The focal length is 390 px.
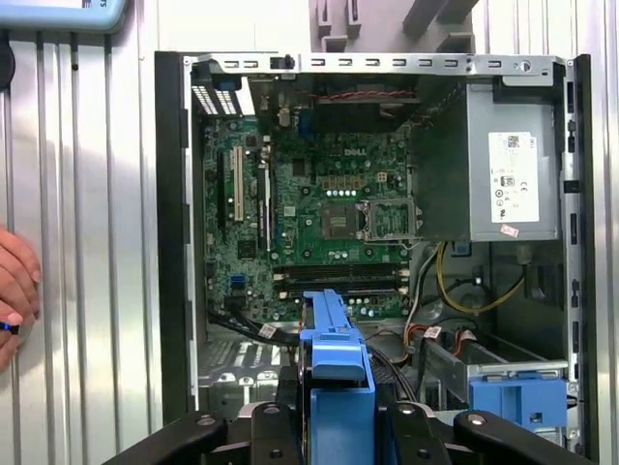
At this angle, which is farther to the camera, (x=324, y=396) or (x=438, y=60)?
(x=438, y=60)

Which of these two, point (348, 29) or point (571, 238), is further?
point (348, 29)

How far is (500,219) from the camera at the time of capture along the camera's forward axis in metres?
0.329

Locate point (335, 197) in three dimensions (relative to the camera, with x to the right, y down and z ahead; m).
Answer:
(0.033, -0.047, 0.461)

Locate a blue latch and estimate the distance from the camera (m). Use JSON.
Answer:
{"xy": [517, 397], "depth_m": 0.320}

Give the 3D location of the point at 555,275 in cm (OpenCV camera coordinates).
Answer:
(21.6, 3.4, 33.1)

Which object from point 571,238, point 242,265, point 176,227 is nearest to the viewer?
point 176,227

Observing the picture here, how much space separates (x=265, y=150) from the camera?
1.300 ft

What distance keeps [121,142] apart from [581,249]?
49.9 cm

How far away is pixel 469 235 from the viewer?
33.0 centimetres

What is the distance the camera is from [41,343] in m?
0.459

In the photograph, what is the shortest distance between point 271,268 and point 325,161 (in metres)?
0.144

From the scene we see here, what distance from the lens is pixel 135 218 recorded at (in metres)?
0.468

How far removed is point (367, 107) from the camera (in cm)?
33.9

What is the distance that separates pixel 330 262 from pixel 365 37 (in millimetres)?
283

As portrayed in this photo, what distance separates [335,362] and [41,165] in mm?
487

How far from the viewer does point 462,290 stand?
1.573 ft

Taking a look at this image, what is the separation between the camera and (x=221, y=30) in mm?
475
